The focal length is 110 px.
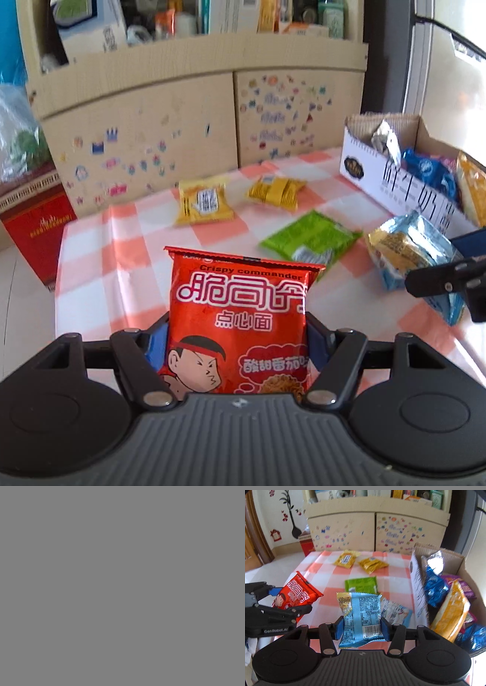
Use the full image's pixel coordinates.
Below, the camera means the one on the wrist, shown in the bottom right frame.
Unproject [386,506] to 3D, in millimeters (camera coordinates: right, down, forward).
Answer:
(74, -274, 272)

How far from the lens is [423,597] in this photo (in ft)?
0.585

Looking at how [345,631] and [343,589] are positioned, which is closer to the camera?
[345,631]

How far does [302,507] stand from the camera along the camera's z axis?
0.635m

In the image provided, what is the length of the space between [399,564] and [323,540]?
312 millimetres

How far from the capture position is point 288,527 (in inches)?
30.70

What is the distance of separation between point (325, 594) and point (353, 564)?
13.5 cm

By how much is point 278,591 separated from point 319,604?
0.347ft

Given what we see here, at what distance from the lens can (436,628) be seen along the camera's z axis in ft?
0.472

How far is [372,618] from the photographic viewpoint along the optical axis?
133 mm

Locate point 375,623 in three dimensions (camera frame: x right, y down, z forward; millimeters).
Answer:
(15, 37, 130)

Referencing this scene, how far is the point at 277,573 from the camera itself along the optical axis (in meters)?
0.812

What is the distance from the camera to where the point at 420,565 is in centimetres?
28.7

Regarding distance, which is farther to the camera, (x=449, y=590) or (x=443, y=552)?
(x=443, y=552)

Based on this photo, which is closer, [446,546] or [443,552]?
[443,552]

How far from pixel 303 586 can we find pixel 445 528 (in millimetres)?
474

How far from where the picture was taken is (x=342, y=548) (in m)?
0.425
